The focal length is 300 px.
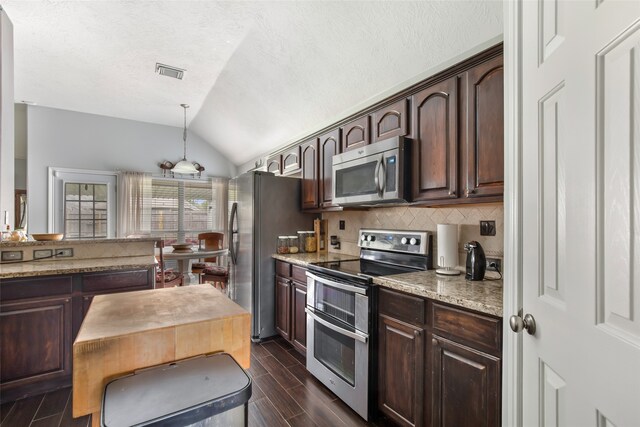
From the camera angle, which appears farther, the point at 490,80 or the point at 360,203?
the point at 360,203

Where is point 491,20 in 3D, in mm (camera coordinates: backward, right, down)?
(-1597, 911, -1025)

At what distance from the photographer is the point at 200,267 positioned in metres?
4.35

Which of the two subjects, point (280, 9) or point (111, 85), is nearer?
point (280, 9)

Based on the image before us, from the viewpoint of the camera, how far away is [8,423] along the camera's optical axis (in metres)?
1.86

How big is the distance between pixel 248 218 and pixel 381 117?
172 centimetres

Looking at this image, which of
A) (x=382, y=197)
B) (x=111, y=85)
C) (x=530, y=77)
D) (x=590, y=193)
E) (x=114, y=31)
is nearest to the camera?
(x=590, y=193)

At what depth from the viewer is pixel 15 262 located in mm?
2412

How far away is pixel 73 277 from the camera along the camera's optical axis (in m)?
2.23

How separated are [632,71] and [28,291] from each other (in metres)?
3.13

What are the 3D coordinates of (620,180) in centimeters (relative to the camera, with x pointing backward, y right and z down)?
(-60, 60, -7)

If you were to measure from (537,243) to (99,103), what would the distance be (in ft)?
18.0

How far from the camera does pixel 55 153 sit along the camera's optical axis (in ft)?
15.0

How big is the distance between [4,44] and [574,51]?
3.55 metres

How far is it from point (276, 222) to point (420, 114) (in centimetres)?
182

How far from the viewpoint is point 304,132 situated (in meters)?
3.59

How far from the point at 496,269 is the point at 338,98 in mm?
1936

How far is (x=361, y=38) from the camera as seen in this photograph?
2.13 m

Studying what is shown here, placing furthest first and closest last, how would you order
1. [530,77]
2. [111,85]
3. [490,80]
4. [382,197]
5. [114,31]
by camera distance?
[111,85]
[114,31]
[382,197]
[490,80]
[530,77]

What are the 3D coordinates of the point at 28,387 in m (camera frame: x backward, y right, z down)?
(-2.11, -2.05, 1.22)

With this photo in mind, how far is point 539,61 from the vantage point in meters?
0.92

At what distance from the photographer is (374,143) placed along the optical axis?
226cm

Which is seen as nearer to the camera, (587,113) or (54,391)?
(587,113)
